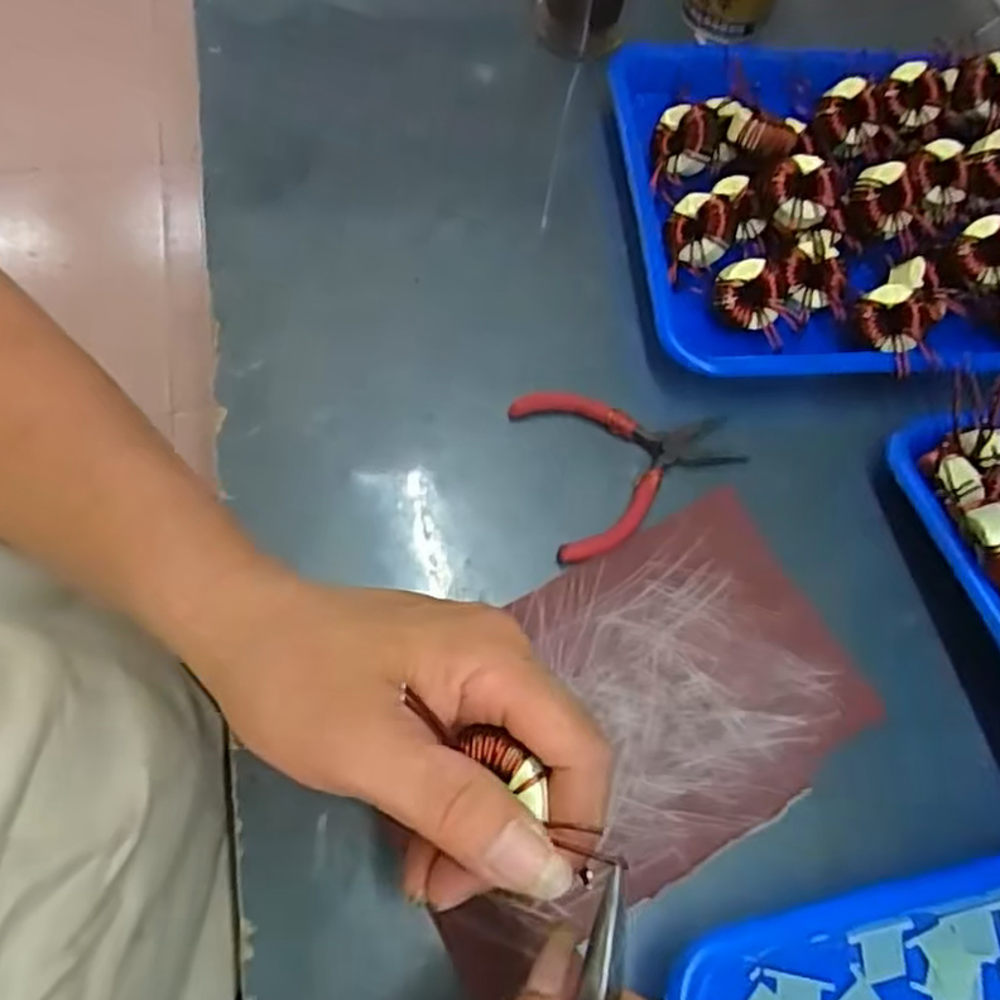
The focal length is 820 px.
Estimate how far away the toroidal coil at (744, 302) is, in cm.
45.4
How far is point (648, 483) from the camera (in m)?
0.415
